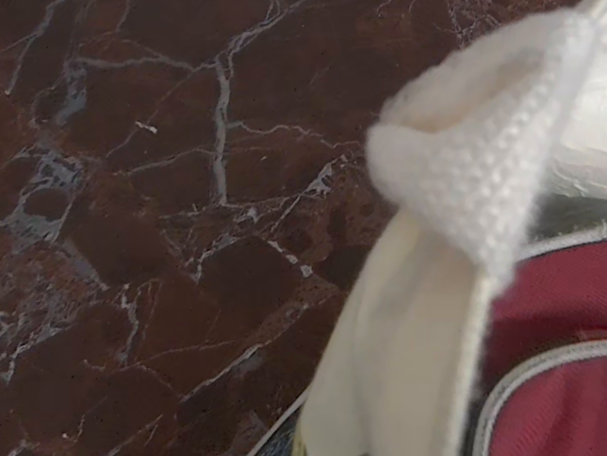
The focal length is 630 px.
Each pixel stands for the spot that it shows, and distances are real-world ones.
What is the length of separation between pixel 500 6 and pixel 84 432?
31.9 cm

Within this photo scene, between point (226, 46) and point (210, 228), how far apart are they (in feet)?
0.33

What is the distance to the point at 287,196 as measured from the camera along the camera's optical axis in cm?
34.9

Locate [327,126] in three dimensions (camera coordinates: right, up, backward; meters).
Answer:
(0.015, 0.055, -0.360)

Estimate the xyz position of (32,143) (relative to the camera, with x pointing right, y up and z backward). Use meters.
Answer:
(-0.136, 0.043, -0.347)

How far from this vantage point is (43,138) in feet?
1.14

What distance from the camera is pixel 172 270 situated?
0.34 m

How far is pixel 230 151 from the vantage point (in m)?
0.35

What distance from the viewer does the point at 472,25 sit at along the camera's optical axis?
0.38m

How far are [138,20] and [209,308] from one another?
157 mm

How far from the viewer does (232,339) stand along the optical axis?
1.089ft

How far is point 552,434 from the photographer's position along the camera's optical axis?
0.18 m

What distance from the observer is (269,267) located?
0.34m

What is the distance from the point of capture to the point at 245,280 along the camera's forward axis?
1.110 feet

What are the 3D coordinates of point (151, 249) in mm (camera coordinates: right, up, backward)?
(-73, -8, -339)

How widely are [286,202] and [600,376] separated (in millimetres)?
195
